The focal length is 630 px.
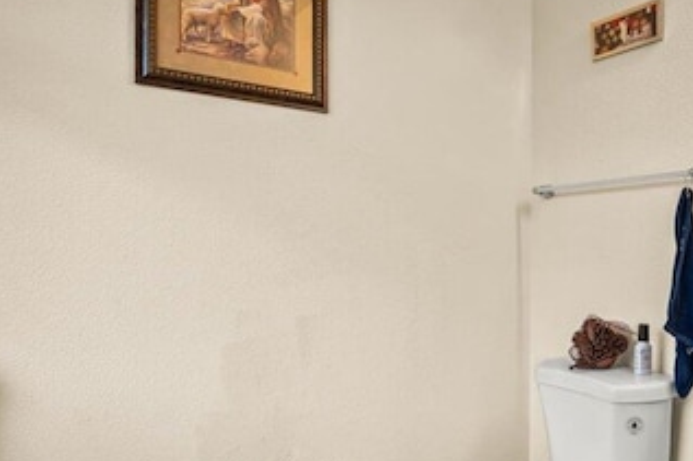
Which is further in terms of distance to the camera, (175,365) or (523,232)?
(523,232)

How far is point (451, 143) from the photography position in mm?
2085

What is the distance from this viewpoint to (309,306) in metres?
1.85

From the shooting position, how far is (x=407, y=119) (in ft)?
6.62

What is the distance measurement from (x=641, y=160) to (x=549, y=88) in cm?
50

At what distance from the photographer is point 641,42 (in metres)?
1.82

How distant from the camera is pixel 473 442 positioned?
2089mm

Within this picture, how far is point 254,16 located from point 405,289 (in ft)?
2.92

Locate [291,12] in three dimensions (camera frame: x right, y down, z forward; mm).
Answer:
(-132, -603, 1844)

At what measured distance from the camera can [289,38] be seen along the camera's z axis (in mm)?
1835

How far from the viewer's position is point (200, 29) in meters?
1.73

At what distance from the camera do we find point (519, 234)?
7.22 ft

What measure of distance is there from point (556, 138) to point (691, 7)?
61 centimetres

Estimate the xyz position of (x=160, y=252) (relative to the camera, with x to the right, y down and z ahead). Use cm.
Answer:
(-44, 6, 168)

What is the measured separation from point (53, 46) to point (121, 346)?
70cm

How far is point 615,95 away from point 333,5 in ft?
2.99

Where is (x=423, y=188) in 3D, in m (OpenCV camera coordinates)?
(0.26, -0.13, 2.03)

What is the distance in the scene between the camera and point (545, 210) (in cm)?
217

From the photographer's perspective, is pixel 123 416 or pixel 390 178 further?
pixel 390 178

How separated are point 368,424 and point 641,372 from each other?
0.83 metres
